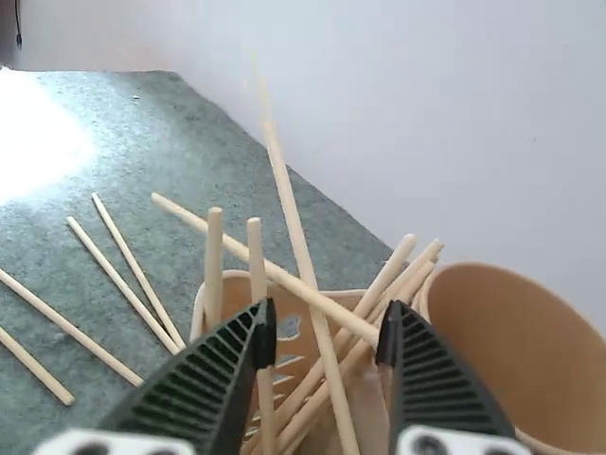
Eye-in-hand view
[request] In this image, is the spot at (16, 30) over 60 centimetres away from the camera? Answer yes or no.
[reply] yes
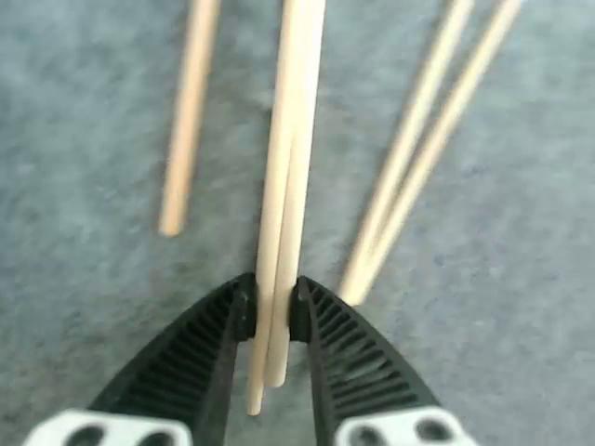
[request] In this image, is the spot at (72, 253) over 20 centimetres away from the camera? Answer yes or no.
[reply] no
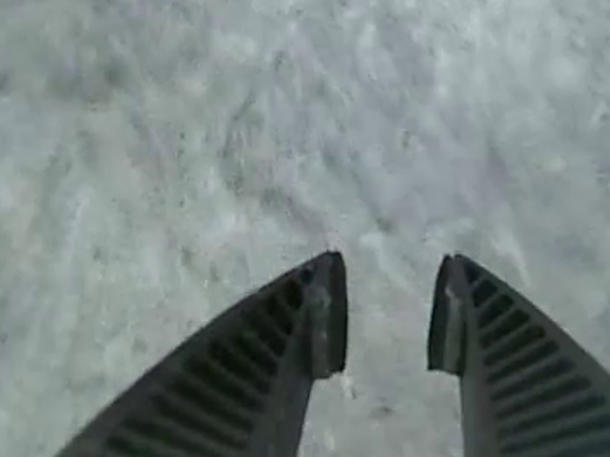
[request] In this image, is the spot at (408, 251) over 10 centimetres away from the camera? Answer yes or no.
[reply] yes
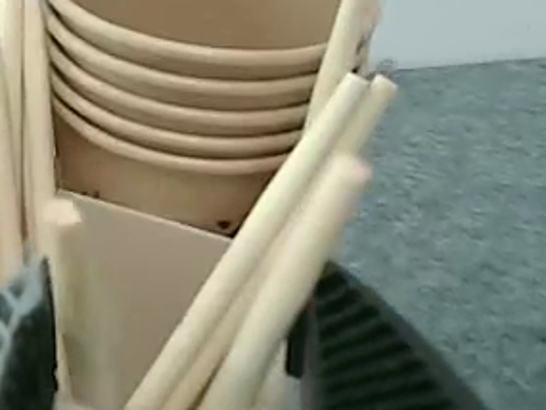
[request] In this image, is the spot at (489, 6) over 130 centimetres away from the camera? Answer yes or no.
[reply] no
